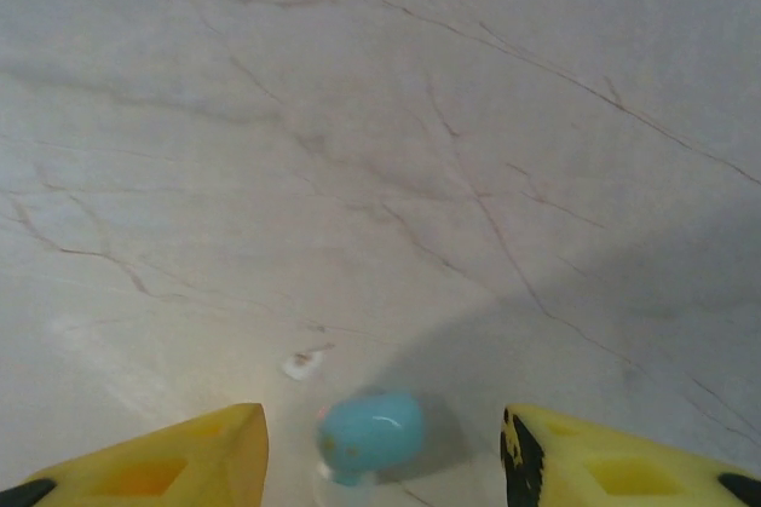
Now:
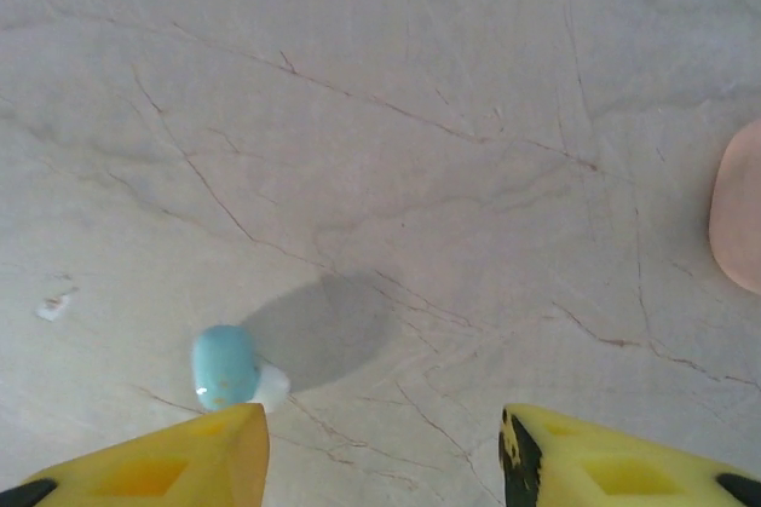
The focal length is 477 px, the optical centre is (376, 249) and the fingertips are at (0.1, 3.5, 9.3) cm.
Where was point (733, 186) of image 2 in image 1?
out of view
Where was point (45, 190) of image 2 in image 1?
[307, 217]
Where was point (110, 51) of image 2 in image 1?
[401, 50]
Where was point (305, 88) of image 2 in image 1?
[631, 129]
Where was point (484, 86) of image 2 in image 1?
out of view
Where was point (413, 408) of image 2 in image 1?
out of view
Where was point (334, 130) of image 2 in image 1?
[661, 187]
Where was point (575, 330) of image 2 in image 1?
out of view
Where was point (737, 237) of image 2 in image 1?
out of view
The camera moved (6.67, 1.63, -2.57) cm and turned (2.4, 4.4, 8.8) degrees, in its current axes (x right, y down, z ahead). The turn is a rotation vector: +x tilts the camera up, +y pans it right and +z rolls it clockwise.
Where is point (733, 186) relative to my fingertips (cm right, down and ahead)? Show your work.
Match in image 1: out of view, so can't triangulate
Depth by eye ≈ 14.0 cm
Right of the camera = (x - centre x) * depth / focal length = (733 - 376) * 14.0 / 477 = 10.5 cm
Down from the camera = (y - centre y) * depth / focal length = (186 - 249) * 14.0 / 477 = -1.8 cm
Offset = (right, down, depth) - fingertips = (10.5, -1.8, 14.0) - (0.1, 3.5, 9.3) = (10.4, -5.3, 4.7) cm
If I closed now, would that point be between the fingertips? no
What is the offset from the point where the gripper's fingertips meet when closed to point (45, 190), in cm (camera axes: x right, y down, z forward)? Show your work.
Match in image 1: (307, 217)
Lens distortion: small
Without the rotation = (307, 217) rotated by (-2.4, -4.4, -8.8) degrees = (267, 251)
Shift in x = 267 - 45 = 222 px
Pixels from centre = 267 - 376 = -109 px
Depth = (focal length * move right - pixels from centre * move ahead) / shift = (477 * 6.67 - (-109) * (-2.57)) / 222 = (3181.59 - 280.13) / 222 = 2901.46 / 222 = 13.1 cm
Right of the camera = (x - centre x) * depth / focal length = (45 - 376) * 13.1 / 477 = -9.1 cm
Down from the camera = (y - centre y) * depth / focal length = (190 - 249) * 13.1 / 477 = -1.6 cm
Offset = (right, down, depth) - fingertips = (-9.1, -1.6, 13.1) - (0.1, 3.5, 9.3) = (-9.2, -5.1, 3.8) cm
If I closed now, would that point be between the fingertips? no
